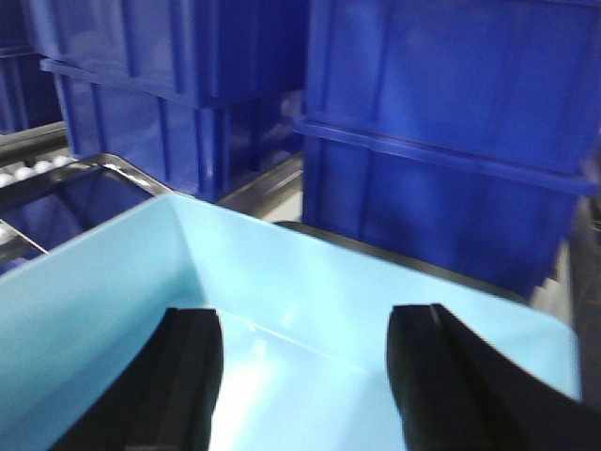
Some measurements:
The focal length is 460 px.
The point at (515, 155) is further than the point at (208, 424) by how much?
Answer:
The gap is 386 mm.
